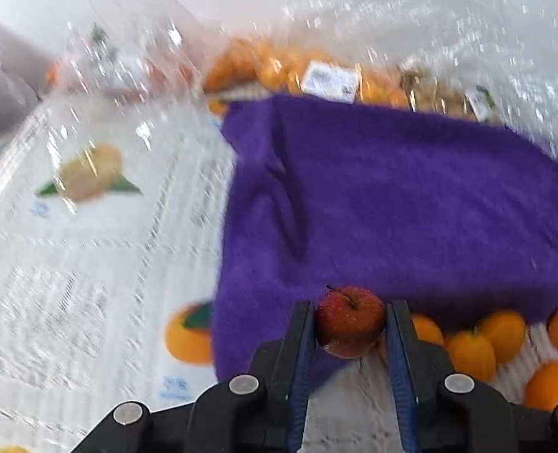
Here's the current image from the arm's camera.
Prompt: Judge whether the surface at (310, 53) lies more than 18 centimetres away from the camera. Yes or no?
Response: Yes

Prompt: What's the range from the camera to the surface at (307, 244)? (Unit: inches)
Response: 9.7 inches

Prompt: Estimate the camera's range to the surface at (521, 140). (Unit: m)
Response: 0.335 metres

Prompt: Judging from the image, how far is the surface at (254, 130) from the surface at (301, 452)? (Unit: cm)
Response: 22.6 centimetres

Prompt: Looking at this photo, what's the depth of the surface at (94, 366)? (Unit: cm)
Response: 17.5 centimetres

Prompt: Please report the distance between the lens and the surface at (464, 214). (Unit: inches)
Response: 11.1 inches

